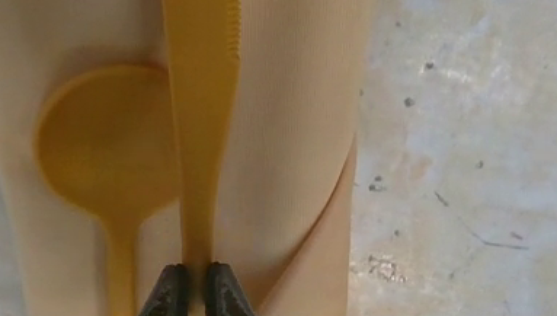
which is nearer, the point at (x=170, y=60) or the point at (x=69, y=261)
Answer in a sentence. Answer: For the point at (x=170, y=60) versus the point at (x=69, y=261), closer to the camera is the point at (x=170, y=60).
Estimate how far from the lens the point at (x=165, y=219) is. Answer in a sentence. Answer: The estimated depth of the point at (x=165, y=219) from the camera is 6.8 inches.
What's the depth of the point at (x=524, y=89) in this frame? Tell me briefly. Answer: The point at (x=524, y=89) is at a depth of 6.3 inches.
